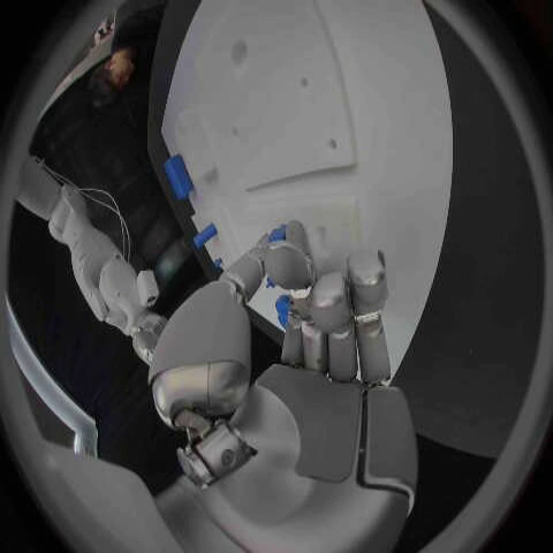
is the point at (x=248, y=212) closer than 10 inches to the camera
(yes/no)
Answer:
yes
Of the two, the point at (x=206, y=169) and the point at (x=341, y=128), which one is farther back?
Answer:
point at (x=206, y=169)
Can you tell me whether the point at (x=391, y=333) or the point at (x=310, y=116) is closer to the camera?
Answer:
point at (x=310, y=116)
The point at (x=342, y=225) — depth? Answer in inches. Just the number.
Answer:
3.7
